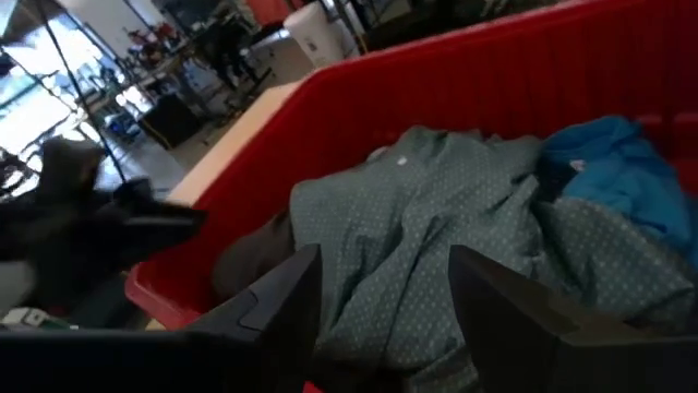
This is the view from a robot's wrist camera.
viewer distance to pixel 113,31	405 centimetres
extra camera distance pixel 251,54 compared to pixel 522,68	334 centimetres
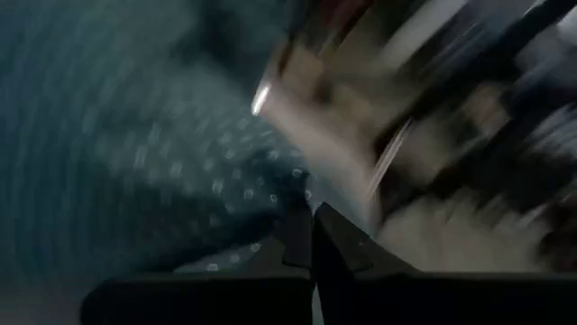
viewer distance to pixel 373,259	6 centimetres
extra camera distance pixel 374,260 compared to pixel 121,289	3 centimetres
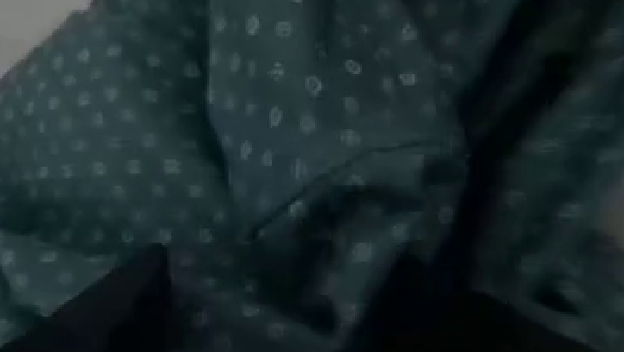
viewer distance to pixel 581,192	12 centimetres
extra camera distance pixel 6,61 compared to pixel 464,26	10 centimetres
